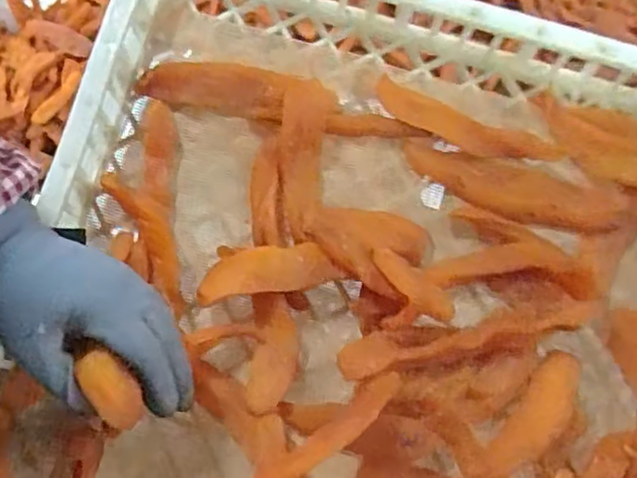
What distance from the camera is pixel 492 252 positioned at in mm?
434

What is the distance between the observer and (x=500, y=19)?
452mm

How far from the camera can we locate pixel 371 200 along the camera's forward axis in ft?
1.529

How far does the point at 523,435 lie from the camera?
0.407 meters

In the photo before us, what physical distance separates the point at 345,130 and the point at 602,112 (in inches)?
7.08

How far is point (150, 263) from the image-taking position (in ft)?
1.430

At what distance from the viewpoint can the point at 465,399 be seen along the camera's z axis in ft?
1.372

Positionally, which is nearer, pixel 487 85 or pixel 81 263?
pixel 81 263

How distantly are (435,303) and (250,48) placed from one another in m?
0.232

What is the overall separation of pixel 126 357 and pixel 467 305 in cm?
23.1

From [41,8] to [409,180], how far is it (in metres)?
0.901

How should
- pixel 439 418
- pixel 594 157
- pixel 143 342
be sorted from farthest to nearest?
pixel 594 157, pixel 439 418, pixel 143 342

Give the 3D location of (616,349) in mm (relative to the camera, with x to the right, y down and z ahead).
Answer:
(196, 74, 436)

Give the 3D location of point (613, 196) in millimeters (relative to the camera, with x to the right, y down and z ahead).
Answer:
(199, -28, 454)

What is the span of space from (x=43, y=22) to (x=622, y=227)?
0.990m

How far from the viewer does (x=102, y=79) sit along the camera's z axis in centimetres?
43.4

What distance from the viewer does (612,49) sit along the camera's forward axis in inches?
18.05

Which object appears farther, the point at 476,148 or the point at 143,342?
the point at 476,148

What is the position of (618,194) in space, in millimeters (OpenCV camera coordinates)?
(203, -29, 454)

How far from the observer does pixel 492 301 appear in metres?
0.437

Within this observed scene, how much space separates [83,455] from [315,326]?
179 millimetres

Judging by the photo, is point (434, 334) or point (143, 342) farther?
point (434, 334)

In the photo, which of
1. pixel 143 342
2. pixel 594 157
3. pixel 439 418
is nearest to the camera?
pixel 143 342
